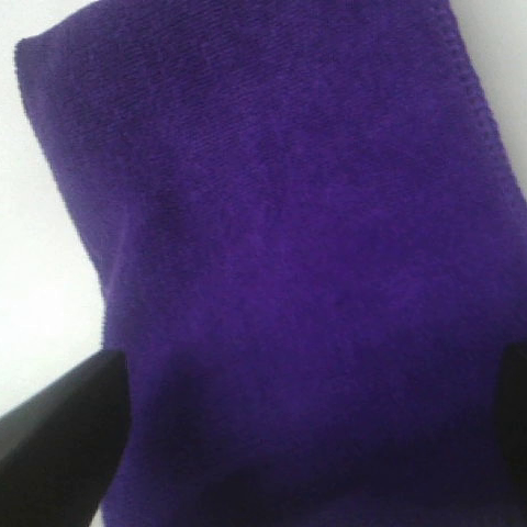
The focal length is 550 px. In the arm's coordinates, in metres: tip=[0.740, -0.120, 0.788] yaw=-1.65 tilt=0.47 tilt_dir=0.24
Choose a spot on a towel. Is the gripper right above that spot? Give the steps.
Towel: pixel (287, 240)
Going straight down, the gripper lands at: (316, 379)
Offset right in the picture ≈ -0.007 m
Offset up in the picture ≈ 0.033 m
Picture right, in the arm's axes = (cos(yaw), sin(yaw)) = (cos(-1.65), sin(-1.65)) = (-0.079, -0.997)
Picture up, in the arm's axes = (-sin(yaw), cos(yaw)) = (0.997, -0.079)
Move = offset right × picture right + offset up × picture up = -0.007 × (-0.079, -0.997) + 0.033 × (0.997, -0.079) = (0.033, 0.004) m
Target = tip + move = (0.740, -0.120) + (0.033, 0.004) = (0.773, -0.116) m
Length of the move = √(0.033² + 0.004²) = 0.033 m
Lined up (within 0.02 m)? 0.033 ≥ 0.02, so no
